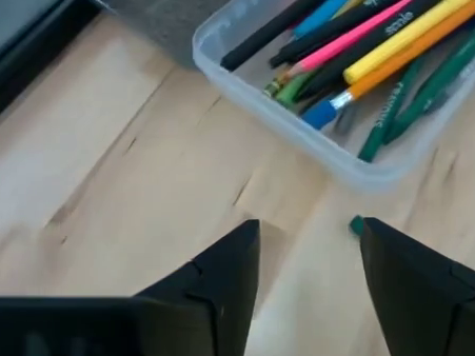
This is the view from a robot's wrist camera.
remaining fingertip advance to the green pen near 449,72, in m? 0.092 m
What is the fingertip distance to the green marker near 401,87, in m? 0.114 m
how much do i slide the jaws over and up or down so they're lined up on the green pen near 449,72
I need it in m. Right by 0.078 m and up by 0.046 m
